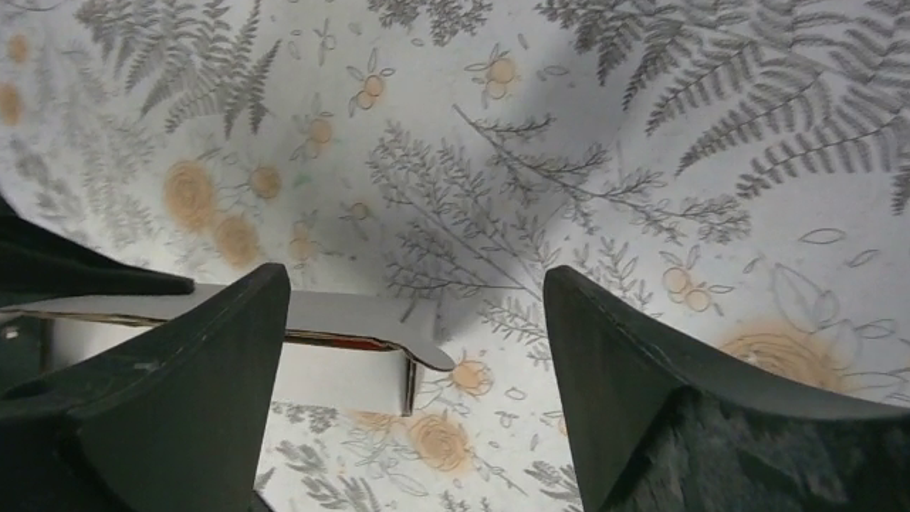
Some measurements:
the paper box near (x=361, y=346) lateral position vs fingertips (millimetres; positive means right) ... -18
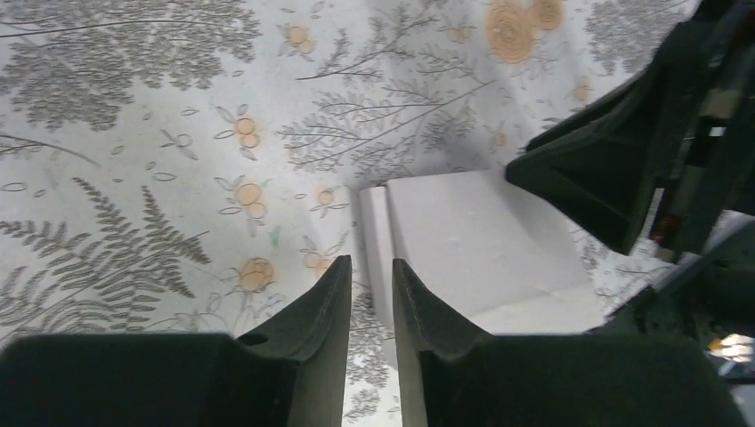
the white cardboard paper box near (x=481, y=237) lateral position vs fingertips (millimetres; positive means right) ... 60
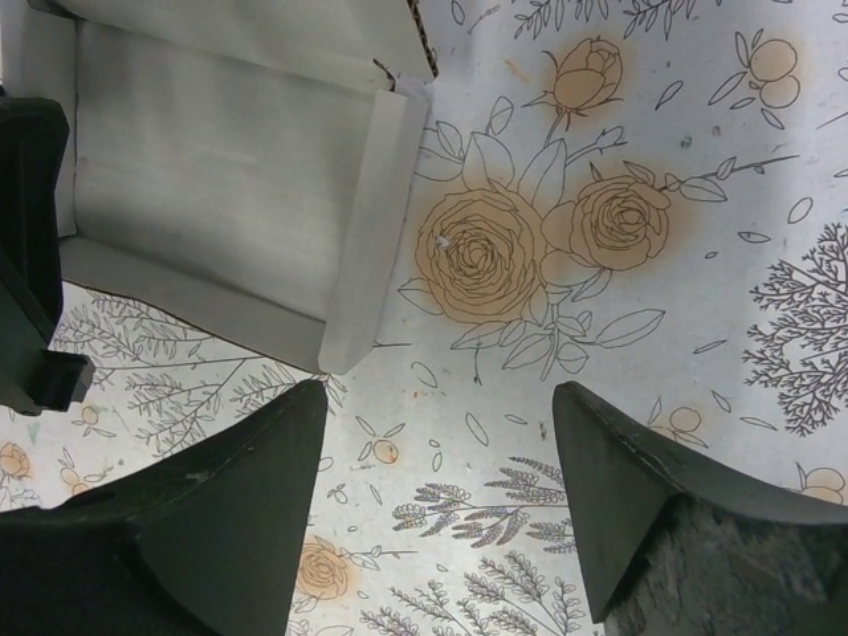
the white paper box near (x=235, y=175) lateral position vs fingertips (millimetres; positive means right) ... -67
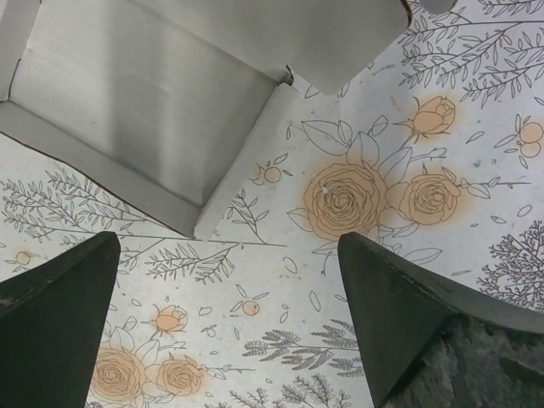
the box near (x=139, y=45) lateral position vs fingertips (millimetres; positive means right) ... -42
